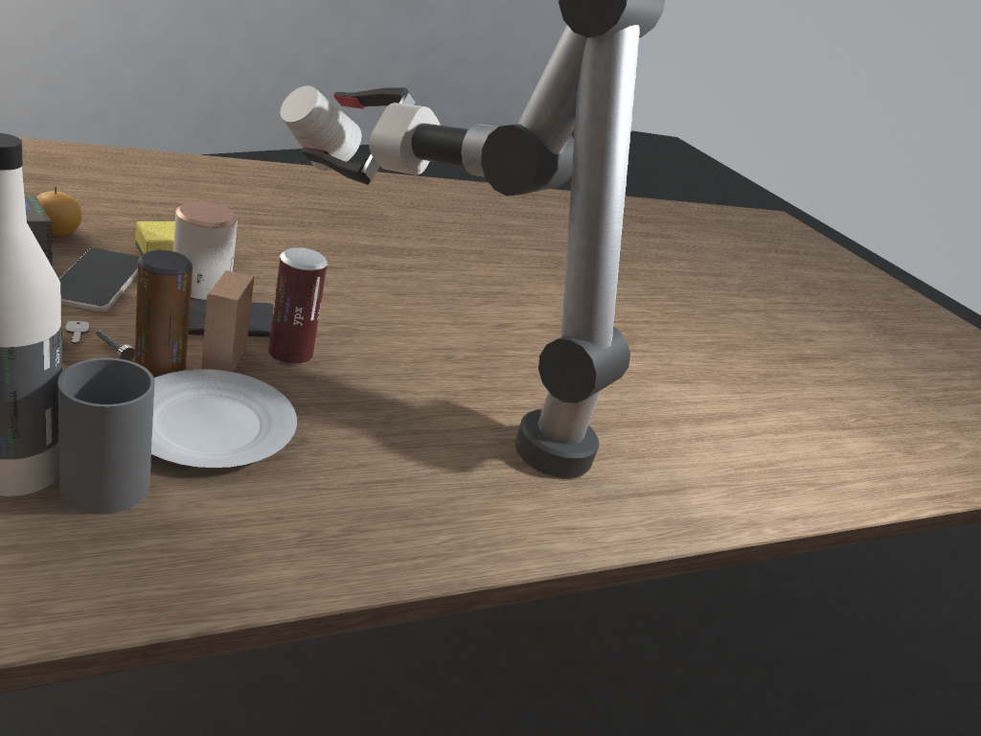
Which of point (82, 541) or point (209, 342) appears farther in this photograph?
point (209, 342)

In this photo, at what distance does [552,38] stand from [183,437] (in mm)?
4999

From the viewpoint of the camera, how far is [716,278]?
1.621 metres

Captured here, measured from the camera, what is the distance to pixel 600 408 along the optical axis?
3.533 feet

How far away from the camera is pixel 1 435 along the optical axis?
26.51 inches

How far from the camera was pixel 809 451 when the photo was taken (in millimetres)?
1114

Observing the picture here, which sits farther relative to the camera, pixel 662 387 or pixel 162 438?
pixel 662 387

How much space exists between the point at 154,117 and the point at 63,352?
9.755ft

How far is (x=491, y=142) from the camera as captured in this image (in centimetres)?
84.8

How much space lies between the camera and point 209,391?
892 mm

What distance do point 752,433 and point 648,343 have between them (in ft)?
0.776

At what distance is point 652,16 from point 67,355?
701 millimetres

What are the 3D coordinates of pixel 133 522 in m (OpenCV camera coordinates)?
(-0.310, 0.134, 0.715)

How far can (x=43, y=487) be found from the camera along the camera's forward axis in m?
0.723

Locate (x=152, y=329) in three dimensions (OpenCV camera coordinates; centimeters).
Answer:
(-35.4, -4.1, 86.3)

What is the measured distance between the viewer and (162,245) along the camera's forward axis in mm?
1110

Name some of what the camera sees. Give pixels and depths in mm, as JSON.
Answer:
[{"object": "plate", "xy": [218, 419], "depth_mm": 859}, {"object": "bolt", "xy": [120, 349], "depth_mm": 902}]

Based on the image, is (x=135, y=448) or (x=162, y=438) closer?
(x=135, y=448)
